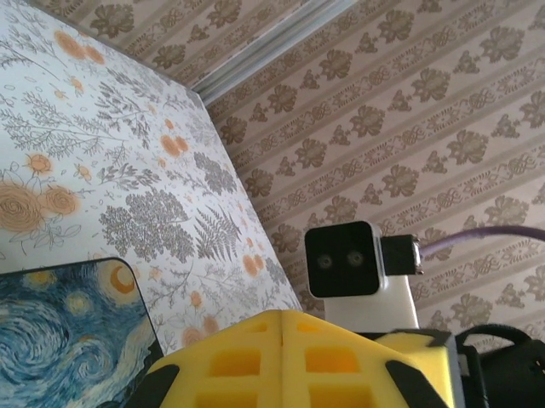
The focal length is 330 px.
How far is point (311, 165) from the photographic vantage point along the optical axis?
0.724 m

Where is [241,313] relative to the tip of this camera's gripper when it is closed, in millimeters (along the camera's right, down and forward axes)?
(-51, 123, 386)

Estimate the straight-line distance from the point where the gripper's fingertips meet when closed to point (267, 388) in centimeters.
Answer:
3.7

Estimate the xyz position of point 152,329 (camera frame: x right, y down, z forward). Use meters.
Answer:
(-0.086, 0.088, 0.231)

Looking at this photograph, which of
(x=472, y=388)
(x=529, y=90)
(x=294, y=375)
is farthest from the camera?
(x=529, y=90)

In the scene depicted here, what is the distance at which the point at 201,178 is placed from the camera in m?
0.570

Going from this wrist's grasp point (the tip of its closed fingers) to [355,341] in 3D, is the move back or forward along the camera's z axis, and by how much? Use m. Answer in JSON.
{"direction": "back", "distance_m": 0.022}

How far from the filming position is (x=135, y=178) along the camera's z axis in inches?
16.27

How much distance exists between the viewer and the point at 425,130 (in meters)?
0.648

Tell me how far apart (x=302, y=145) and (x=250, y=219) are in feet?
0.663

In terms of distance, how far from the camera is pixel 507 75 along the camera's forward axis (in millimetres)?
602

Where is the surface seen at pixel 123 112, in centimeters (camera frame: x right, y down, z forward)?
(-21.2, -12.8, 45.7)

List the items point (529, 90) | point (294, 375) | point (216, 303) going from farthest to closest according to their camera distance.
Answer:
point (529, 90) > point (216, 303) > point (294, 375)

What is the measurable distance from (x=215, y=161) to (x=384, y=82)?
379 mm

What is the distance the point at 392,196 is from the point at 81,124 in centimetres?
55.1

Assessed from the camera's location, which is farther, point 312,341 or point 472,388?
point 472,388

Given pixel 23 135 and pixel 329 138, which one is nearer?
pixel 23 135

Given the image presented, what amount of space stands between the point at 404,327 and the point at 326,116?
59.5cm

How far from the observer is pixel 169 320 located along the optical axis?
35.1 centimetres

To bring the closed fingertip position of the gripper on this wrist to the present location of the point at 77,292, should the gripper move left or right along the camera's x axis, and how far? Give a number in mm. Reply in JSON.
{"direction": "left", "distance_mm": 119}

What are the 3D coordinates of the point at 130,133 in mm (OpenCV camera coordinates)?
(-198, -98, 451)

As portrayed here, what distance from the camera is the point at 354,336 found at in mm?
74

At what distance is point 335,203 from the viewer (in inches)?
27.83

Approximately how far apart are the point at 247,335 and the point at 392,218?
2.109ft

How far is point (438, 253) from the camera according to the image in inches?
25.32

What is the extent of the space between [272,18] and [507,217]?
0.600m
